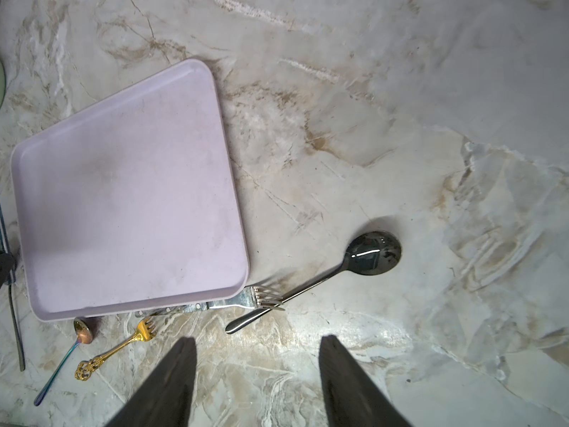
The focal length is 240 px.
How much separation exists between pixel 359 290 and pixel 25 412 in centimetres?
58.1

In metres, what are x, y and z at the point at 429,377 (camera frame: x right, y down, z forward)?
(0.135, 0.145, 0.243)

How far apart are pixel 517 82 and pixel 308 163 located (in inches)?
7.24

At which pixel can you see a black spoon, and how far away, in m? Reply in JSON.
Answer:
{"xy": [314, 283], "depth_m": 0.258}

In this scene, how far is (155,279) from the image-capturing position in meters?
0.30

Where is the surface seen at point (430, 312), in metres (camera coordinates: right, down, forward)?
(0.136, 0.087, 0.242)

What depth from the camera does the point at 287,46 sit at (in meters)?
0.27

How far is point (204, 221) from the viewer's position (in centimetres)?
28.5

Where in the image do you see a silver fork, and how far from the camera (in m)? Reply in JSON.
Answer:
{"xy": [255, 297], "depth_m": 0.276}

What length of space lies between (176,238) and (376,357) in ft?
0.84

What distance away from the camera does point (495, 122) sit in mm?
230

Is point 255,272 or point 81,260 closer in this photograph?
point 255,272

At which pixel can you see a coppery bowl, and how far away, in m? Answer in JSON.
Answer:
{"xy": [85, 333], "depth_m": 0.319}

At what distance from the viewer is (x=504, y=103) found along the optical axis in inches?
8.99

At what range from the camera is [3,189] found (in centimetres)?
36.5

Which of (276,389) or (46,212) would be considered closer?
(276,389)

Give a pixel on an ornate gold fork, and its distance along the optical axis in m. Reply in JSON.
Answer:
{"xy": [116, 349], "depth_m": 0.314}

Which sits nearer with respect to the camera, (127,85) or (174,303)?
(174,303)

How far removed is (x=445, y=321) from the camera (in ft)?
0.79

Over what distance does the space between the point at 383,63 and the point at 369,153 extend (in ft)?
0.27

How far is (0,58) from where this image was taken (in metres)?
0.36
